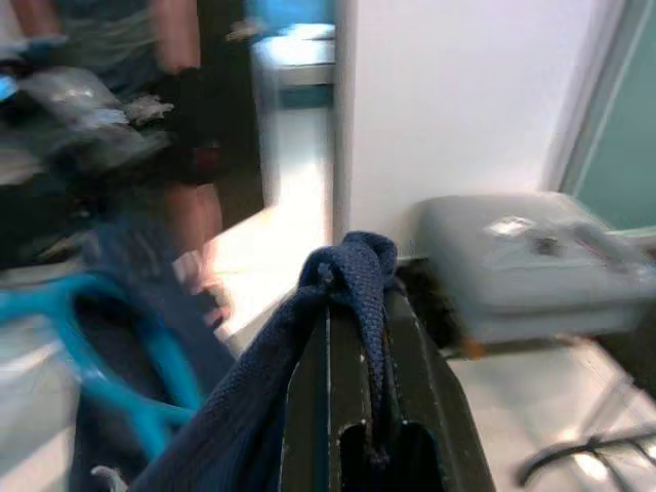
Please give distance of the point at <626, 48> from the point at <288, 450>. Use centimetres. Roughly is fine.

150cm

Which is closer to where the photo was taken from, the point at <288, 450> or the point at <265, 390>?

the point at <288, 450>

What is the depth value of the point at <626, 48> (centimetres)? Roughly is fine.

116cm

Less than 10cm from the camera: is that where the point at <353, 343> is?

yes

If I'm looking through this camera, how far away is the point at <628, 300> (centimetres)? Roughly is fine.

95cm

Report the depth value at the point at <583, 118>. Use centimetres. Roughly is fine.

122cm

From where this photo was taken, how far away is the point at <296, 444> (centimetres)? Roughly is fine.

6cm

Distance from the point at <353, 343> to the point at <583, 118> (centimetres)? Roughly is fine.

142cm

